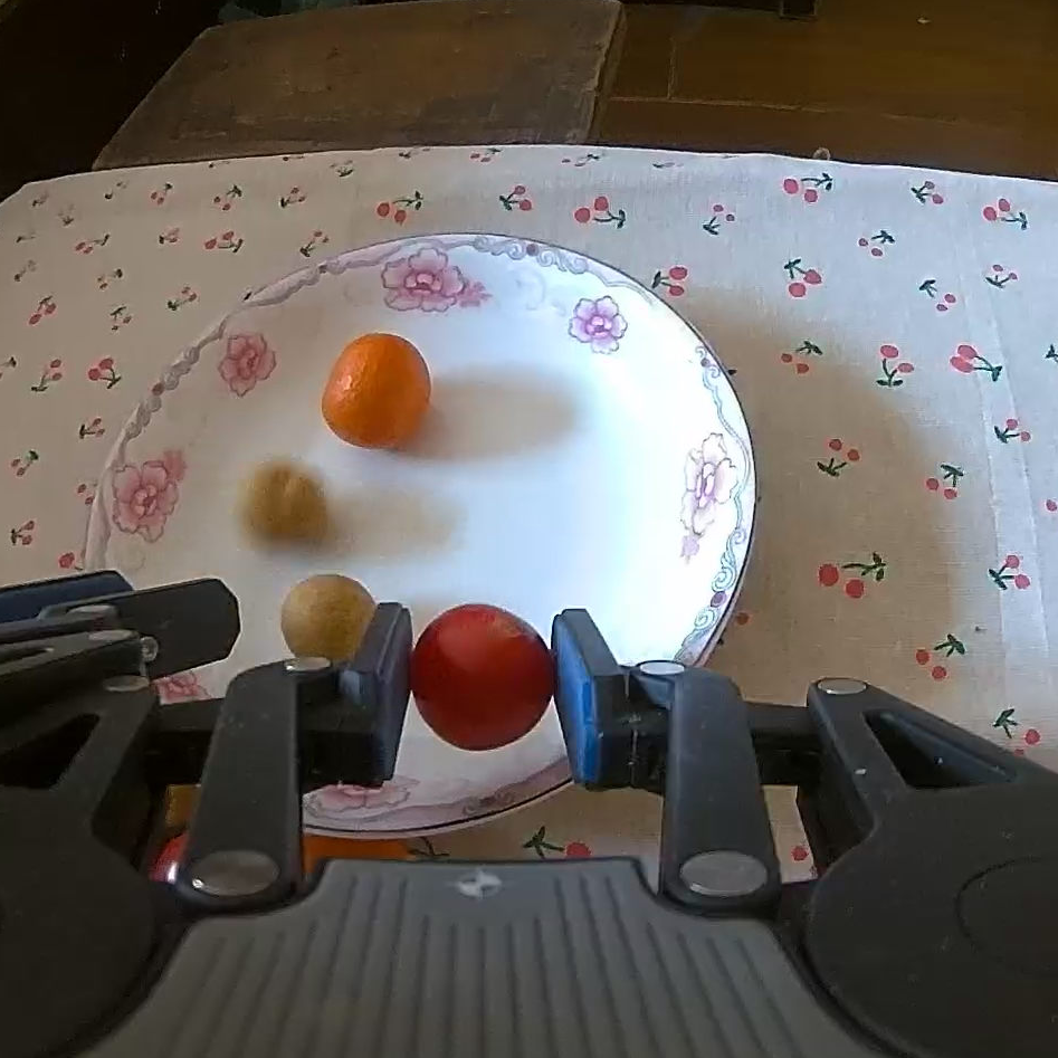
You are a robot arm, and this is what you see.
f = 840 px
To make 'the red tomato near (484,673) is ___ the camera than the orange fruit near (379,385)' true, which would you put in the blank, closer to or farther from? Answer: closer to
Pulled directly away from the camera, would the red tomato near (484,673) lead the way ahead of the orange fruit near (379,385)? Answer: no
